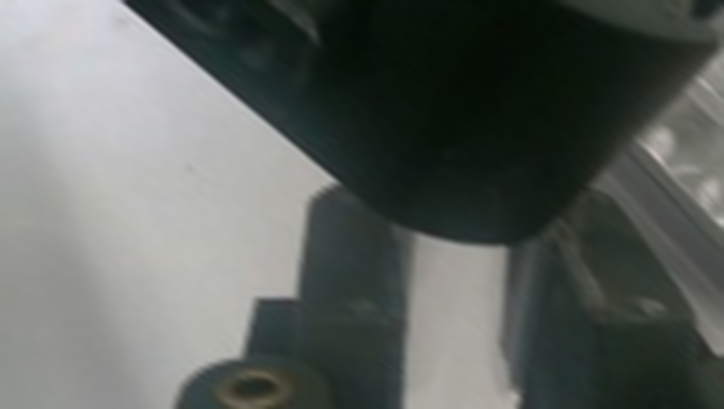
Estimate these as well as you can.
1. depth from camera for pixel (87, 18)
29.3 centimetres
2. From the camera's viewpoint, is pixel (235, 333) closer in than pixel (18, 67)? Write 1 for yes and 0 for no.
1
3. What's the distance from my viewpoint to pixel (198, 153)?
25.3 centimetres
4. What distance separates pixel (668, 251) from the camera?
22.8 centimetres
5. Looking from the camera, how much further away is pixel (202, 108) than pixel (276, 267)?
3.8 centimetres
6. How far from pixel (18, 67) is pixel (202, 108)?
6.2 centimetres
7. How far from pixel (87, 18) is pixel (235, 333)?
13.3 centimetres
